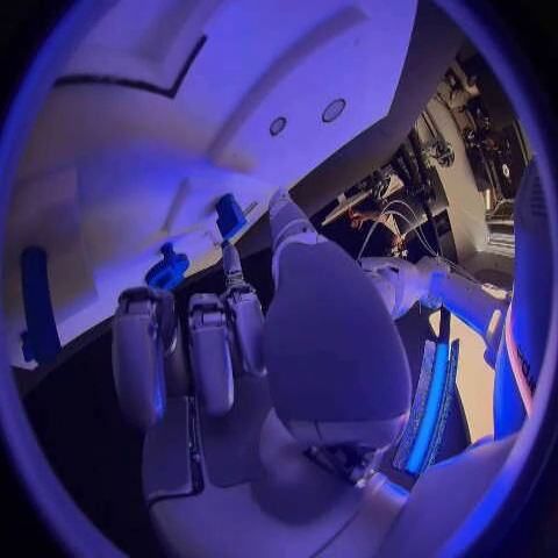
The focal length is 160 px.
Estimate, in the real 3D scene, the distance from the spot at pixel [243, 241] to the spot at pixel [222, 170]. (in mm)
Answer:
Roughly 245 millimetres.
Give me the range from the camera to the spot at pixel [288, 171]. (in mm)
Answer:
Maybe 162 millimetres.
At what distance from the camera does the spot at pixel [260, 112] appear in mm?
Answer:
70 millimetres, roughly.
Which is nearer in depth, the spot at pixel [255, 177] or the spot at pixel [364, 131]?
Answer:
The spot at pixel [255, 177] is nearer.
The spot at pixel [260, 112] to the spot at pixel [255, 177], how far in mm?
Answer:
Approximately 63 millimetres.
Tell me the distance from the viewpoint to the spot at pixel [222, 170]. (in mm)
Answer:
100 millimetres from the camera.
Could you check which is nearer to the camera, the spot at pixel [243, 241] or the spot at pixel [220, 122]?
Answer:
Going with the spot at pixel [220, 122].
